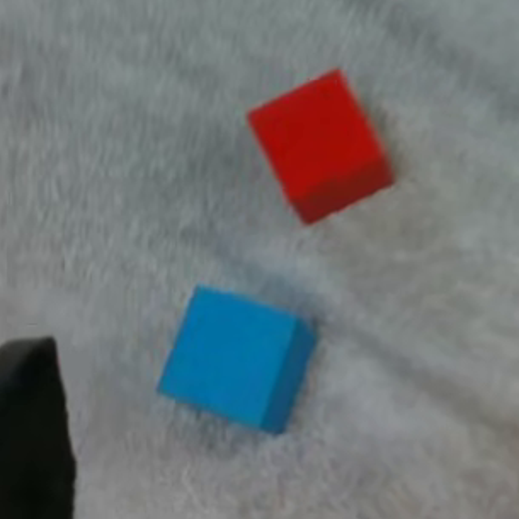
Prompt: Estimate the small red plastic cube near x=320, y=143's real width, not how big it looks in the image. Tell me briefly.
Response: roughly 0.038 m

